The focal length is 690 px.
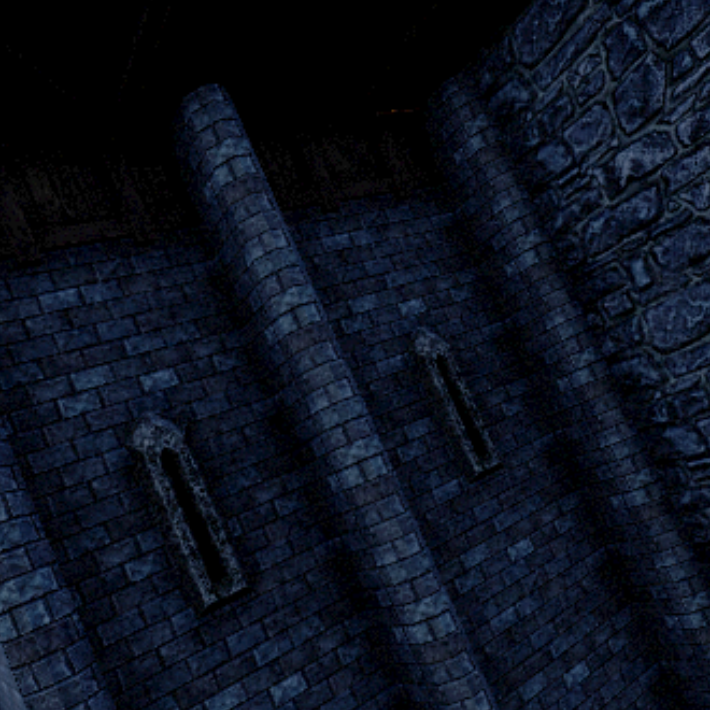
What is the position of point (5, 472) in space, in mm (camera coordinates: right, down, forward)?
(-2434, 822, 4568)

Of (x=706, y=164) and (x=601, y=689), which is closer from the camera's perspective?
(x=706, y=164)

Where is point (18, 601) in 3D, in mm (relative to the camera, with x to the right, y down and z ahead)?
(-2235, 1634, 4250)

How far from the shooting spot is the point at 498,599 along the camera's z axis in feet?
23.7

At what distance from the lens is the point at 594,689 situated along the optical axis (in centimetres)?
744

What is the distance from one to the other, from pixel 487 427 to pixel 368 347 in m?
1.71

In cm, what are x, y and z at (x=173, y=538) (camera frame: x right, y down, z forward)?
(-157, 159, 566)

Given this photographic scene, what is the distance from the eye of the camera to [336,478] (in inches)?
244

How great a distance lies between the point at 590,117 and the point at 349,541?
16.7 feet

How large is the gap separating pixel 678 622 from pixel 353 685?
4.07 m

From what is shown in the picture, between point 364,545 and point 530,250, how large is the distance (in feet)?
13.6

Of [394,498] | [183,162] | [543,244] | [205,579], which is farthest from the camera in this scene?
[543,244]

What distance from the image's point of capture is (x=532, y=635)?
728cm

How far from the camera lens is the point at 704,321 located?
726 cm

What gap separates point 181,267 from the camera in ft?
22.2

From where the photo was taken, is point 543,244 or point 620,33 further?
point 543,244

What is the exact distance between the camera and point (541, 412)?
856 cm

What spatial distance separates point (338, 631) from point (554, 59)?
20.8 feet

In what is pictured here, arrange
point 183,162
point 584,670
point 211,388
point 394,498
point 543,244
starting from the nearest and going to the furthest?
point 394,498 < point 211,388 < point 183,162 < point 584,670 < point 543,244

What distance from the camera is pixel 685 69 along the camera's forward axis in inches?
274

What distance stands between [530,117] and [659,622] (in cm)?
600

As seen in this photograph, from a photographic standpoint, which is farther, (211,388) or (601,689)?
(601,689)

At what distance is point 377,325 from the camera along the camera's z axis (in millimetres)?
7745
